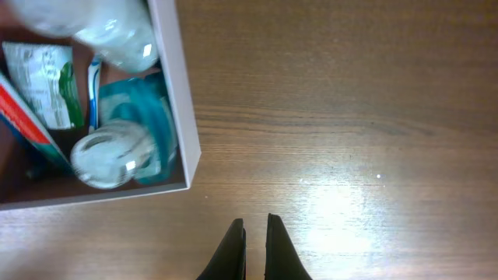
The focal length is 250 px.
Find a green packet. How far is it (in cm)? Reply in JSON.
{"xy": [39, 62], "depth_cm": 24.6}
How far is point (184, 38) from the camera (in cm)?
27.8
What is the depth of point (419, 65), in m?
0.300
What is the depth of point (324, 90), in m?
0.304
